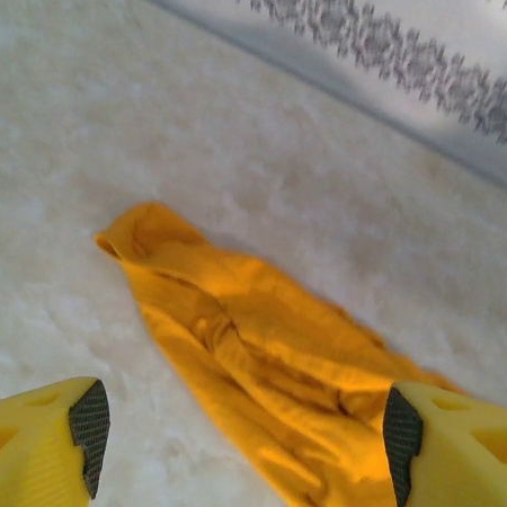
**What about the orange-yellow cotton t-shirt seen at (x=261, y=361), within 420 mm of the jaw tips? (Y/N)**
Y

